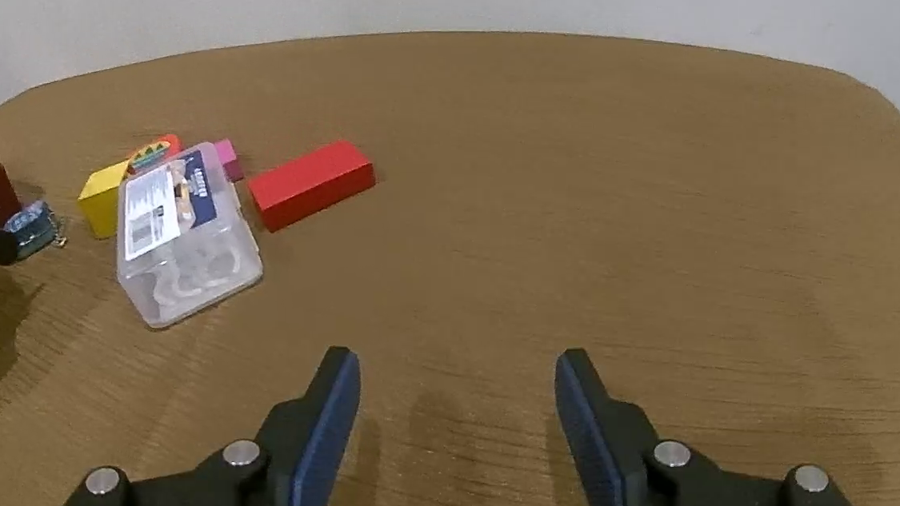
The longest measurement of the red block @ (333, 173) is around 0.062 metres.
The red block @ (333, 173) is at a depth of 0.248 metres.
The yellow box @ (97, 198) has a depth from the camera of 0.235 metres.
